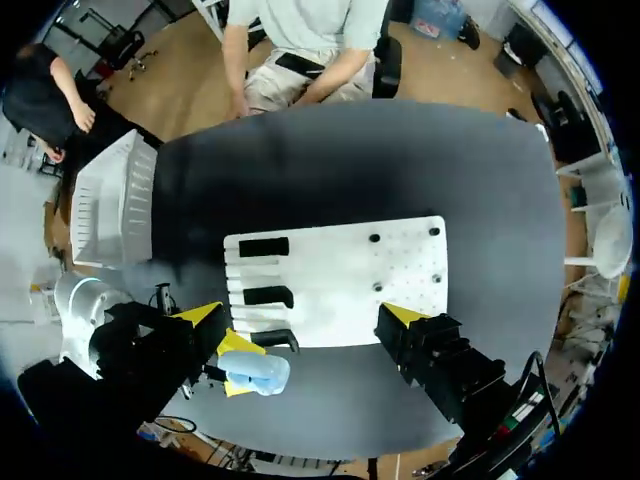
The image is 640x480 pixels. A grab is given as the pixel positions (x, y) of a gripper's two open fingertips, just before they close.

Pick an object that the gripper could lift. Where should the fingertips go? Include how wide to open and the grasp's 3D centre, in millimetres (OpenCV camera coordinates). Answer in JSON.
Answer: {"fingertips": [[267, 230], [269, 263]], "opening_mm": 41, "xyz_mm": [-50, 17, 260]}

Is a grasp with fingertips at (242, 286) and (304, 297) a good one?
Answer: Yes

